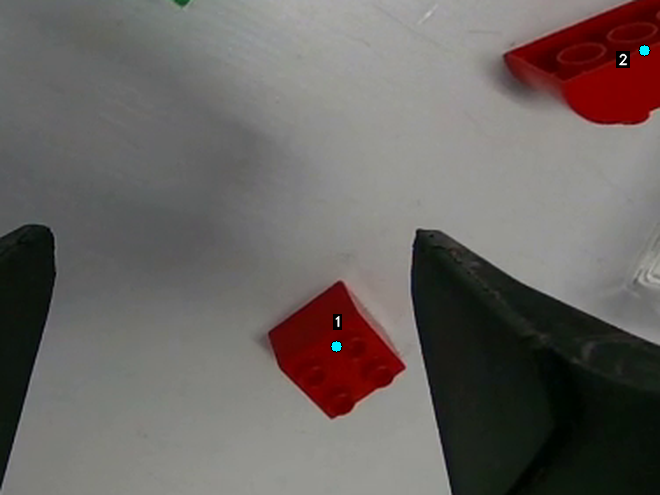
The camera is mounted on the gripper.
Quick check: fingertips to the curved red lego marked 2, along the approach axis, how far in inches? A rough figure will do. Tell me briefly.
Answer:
2 inches more.
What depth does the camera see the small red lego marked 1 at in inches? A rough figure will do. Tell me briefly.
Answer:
The depth is 9 inches.
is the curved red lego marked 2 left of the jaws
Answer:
nope
